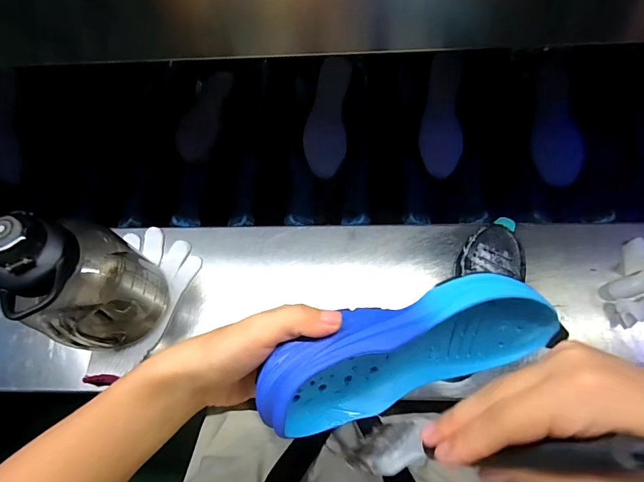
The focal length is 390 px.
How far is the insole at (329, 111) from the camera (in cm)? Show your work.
Edge pixels: (330, 57), (321, 178)
True size ≈ 20.9 cm
Size in the image = √((330 - 321)² + (178 - 57)²) = 121 px
Depth = focal length × true size / size in the image = 390 × 20.9 / 121 = 67.4 cm
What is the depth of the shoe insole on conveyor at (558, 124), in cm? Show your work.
Edge pixels: (542, 64), (570, 184)
True size ≈ 19.9 cm
Size in the image = √((570 - 542)² + (184 - 64)²) = 123 px
Depth = focal length × true size / size in the image = 390 × 19.9 / 123 = 63.1 cm
